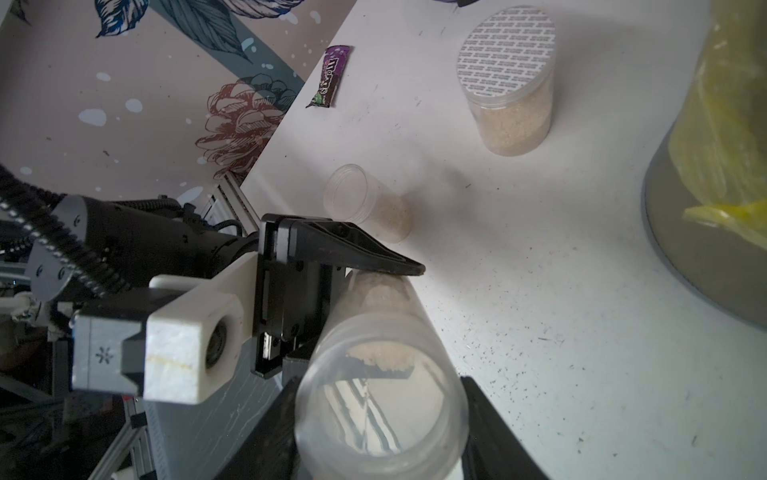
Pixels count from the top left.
To center the gripper on the wider jar @ (507, 51), go left or right?
Answer: right
Give me the depth of the wider jar @ (507, 51). Give it in cm.
Answer: 24.1
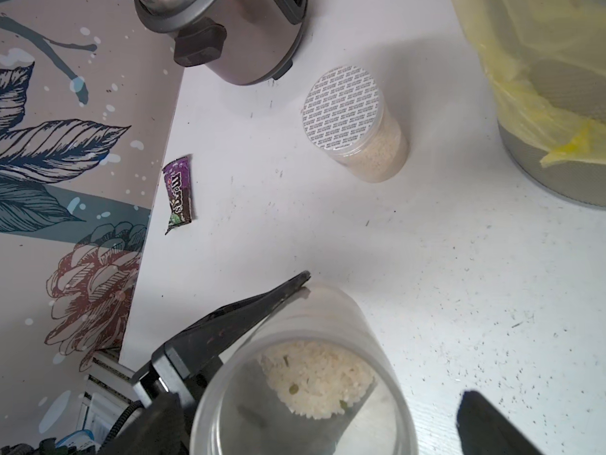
Give me the depth of the rice @ (317, 376). Give it in cm.
Answer: 16.6
